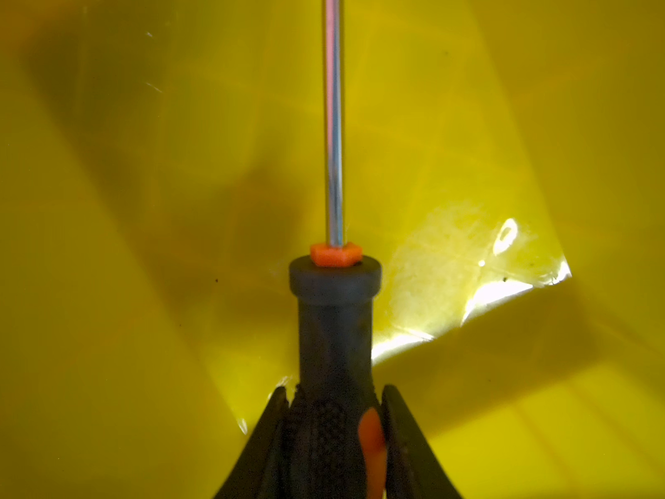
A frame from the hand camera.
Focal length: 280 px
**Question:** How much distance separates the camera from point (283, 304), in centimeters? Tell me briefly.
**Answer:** Point (283, 304) has a depth from the camera of 12.4 centimeters.

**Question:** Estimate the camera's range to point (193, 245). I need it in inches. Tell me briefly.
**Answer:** The distance between the lens and point (193, 245) is 4.7 inches.

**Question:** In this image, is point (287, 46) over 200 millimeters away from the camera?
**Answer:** no

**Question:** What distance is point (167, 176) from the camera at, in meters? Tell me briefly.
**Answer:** From the lens, point (167, 176) is about 0.115 meters away.

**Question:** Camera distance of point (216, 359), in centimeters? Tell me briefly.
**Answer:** In this image, the depth of point (216, 359) is roughly 13.1 centimeters.

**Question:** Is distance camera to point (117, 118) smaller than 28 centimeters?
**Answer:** yes

